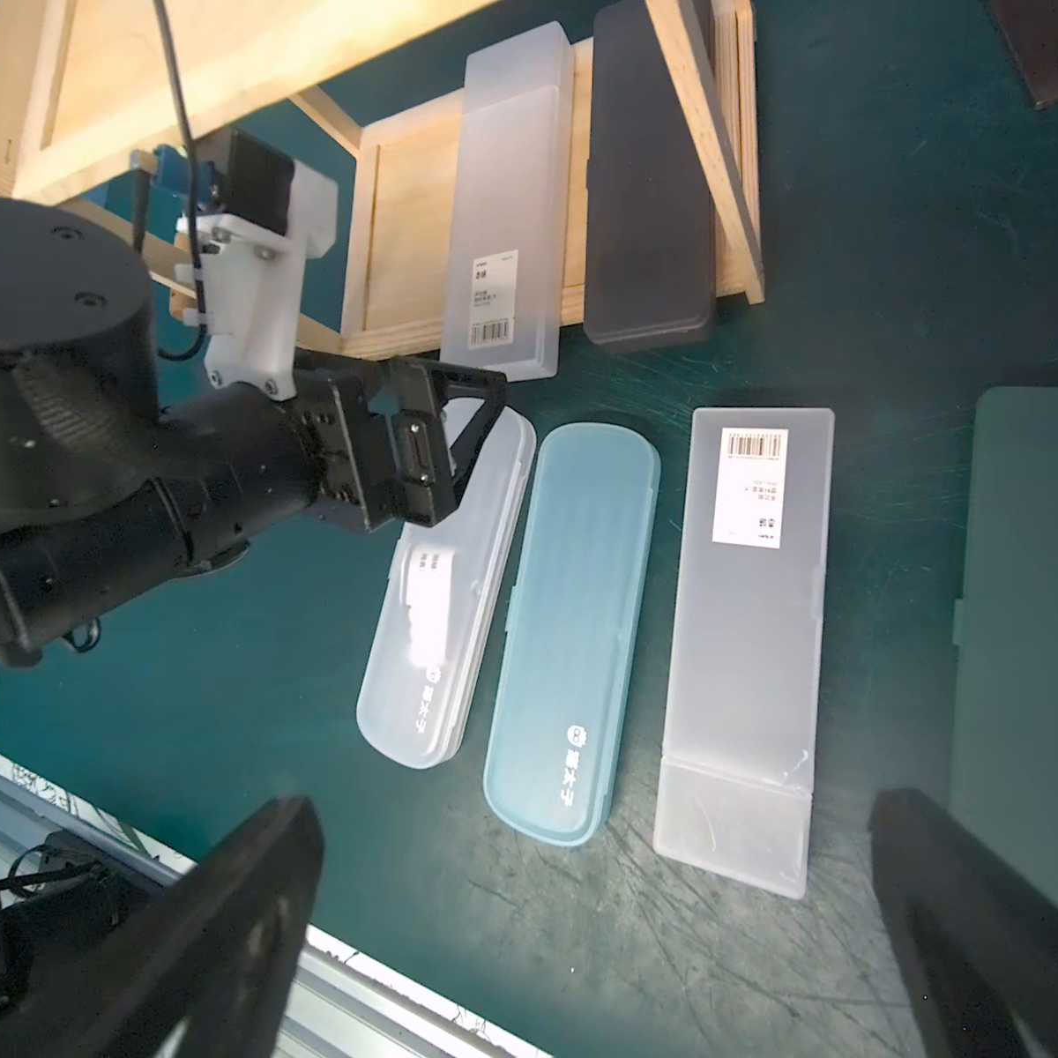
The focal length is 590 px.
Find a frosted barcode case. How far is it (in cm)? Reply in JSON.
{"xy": [732, 824], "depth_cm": 27.7}
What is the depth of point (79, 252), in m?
0.159
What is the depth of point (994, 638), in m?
0.254
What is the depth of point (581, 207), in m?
0.355
